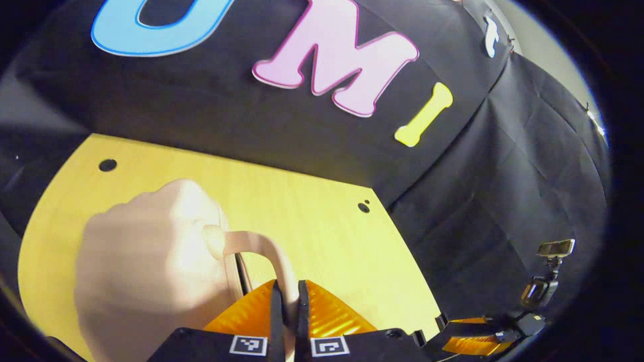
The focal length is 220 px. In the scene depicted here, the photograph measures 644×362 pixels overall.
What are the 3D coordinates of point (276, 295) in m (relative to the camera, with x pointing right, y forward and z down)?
(-0.024, 0.103, 0.073)

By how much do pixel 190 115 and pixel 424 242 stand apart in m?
1.158

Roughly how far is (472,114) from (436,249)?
0.746m

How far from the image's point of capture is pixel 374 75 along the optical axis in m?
0.482

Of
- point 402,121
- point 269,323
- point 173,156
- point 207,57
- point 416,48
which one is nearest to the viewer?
point 269,323

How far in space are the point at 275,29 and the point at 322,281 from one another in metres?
0.642

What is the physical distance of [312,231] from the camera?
1.964ft

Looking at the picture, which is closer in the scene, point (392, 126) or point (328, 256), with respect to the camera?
point (328, 256)

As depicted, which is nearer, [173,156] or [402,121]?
[173,156]

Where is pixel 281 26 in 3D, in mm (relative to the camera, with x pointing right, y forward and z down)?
(-67, 315, -349)

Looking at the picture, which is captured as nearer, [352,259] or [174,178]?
[174,178]

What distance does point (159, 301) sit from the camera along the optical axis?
0.265ft

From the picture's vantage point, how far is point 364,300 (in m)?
0.479

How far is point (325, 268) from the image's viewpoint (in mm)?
515

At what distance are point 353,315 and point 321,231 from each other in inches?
21.25

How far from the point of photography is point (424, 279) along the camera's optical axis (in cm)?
65.4

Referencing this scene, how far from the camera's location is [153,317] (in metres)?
0.074

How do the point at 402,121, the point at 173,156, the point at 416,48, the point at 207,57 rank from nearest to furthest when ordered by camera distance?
the point at 207,57
the point at 416,48
the point at 173,156
the point at 402,121

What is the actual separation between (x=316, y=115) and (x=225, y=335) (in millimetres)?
557

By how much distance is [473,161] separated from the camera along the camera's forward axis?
2.694ft

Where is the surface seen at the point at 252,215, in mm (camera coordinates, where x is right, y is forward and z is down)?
(-180, 540, 101)

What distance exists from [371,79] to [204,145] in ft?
1.625

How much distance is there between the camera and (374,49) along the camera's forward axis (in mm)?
417
